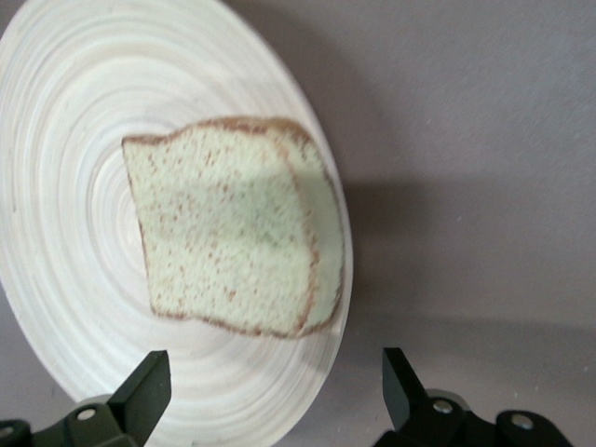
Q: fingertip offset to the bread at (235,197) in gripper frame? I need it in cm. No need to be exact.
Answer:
2 cm left, 7 cm up and 3 cm forward from the fingertips.
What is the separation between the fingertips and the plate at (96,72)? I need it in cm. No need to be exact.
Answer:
It's 21 cm.
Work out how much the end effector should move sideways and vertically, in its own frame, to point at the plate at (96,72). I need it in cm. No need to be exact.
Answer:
The alignment correction needed for the plate at (96,72) in the end effector's frame is 12 cm left and 15 cm up.
